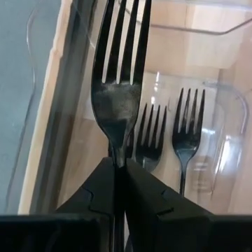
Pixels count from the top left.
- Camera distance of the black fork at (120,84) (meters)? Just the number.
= 0.096
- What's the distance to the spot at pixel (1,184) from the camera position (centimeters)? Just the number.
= 114.9
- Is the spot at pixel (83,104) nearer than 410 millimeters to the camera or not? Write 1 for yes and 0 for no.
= 1
